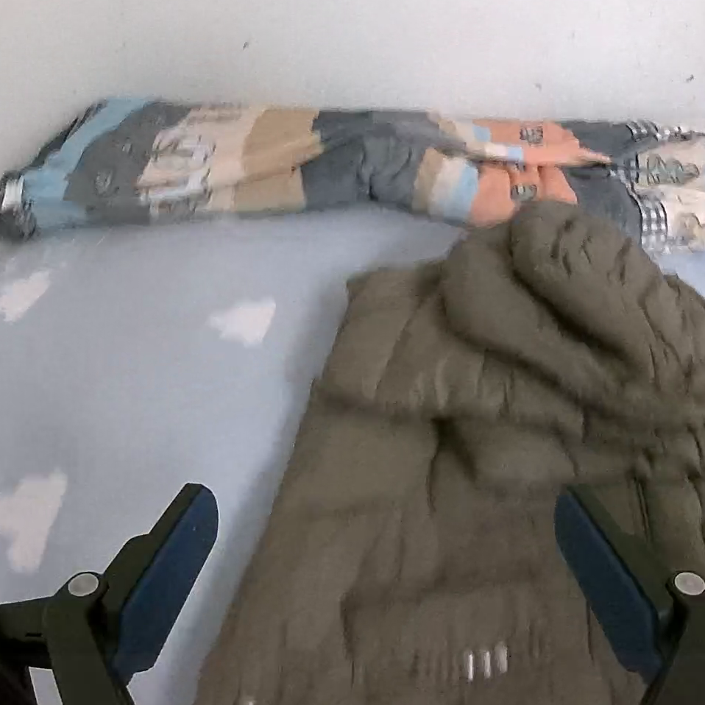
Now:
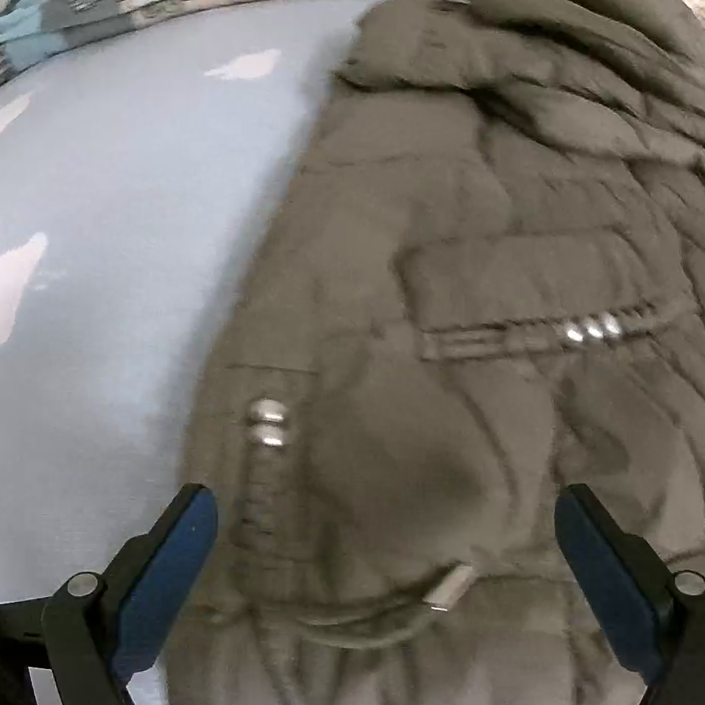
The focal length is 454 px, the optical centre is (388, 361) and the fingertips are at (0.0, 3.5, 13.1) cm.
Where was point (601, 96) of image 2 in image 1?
[543, 425]
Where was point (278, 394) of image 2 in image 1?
[252, 703]
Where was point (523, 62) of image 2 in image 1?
[476, 397]
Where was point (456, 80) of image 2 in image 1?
[415, 411]
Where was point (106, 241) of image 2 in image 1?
[118, 508]
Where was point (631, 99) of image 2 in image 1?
[571, 422]
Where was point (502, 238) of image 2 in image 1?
[426, 597]
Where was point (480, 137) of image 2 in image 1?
[430, 473]
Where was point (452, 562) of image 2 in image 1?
out of view
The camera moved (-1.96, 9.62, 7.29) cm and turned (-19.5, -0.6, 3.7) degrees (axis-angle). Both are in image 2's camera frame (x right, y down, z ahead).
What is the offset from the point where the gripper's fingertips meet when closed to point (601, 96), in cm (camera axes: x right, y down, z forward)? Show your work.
Same point in image 1: (543, 425)
Lens distortion: too large to triangulate
Depth by eye ≈ 21.6 cm
Right of the camera ≈ 12.8 cm
Down from the camera ≈ -15.9 cm
Offset = (right, down, depth) - fingertips = (12.8, -15.9, 21.6) - (0.0, 3.5, 13.1) = (12.8, -19.4, 8.5) cm
Between the fingers? no
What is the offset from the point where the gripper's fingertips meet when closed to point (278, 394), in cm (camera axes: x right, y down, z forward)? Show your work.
Same point in image 1: (252, 703)
Lens distortion: too large to triangulate
Depth by eye ≈ 14.9 cm
Right of the camera = (x - centre x) · depth / focal length = (278 - 388) · 14.9 / 454 = -3.6 cm
Down from the camera = (y - centre y) · depth / focal length = (394 - 361) · 14.9 / 454 = 1.1 cm
Offset = (right, down, depth) - fingertips = (-3.6, 1.1, 14.9) - (0.0, 3.5, 13.1) = (-3.6, -2.4, 1.8) cm
Between the fingers? no
